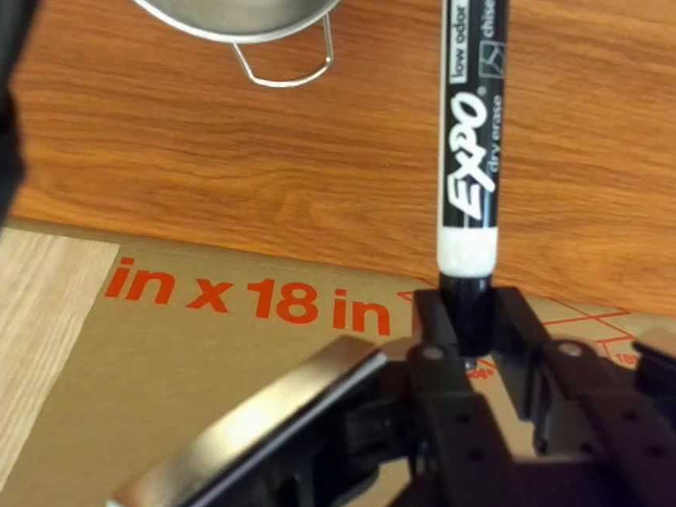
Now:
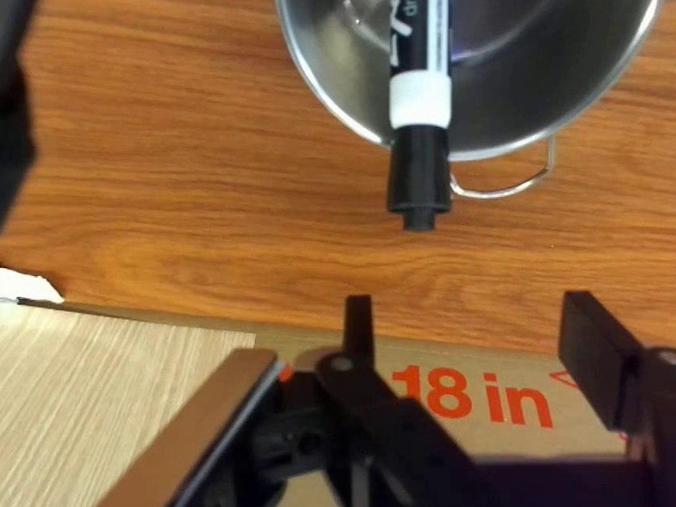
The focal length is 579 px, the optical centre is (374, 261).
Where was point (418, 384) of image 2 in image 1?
[271, 294]
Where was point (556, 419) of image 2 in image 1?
[393, 328]
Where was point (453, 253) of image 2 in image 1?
[298, 168]
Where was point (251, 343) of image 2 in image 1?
[114, 253]
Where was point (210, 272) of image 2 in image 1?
[70, 178]
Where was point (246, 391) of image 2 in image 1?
on the gripper
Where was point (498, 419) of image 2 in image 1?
[340, 326]
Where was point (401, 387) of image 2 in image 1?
[253, 296]
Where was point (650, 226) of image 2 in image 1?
hidden
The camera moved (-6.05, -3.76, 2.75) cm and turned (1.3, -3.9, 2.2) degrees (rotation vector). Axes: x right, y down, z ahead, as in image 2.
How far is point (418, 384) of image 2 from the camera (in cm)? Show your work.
In image 1: (271, 294)
Lens distortion: small
Corrected for the turn = (271, 294) rotated by (-1.3, 3.9, -2.2) degrees = (313, 310)
Parallax in x = 313 − 418 = -105 px
Pixels from centre = 313 − 374 = -61 px
Depth = (focal length × move right − pixels from centre × move ahead) ÷ parallax = (579 × (-6.05) − (-61) × 2.75) ÷ (-105) = (-3502.95 − (-167.75)) ÷ (-105) = -3335.2 ÷ (-105) = 31.8 cm
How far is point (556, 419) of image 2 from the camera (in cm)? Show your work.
In image 1: (393, 328)
Lens distortion: small
Corrected for the turn = (393, 328) rotated by (-1.3, 3.9, -2.2) degrees = (436, 340)
Parallax in x = 436 − 556 = -120 px
Pixels from centre = 436 − 374 = 62 px
Depth = (focal length × move right − pixels from centre × move ahead) ÷ parallax = (579 × (-6.05) − 62 × 2.75) ÷ (-120) = (-3502.95 − 170.5) ÷ (-120) = -3673.45 ÷ (-120) = 30.6 cm
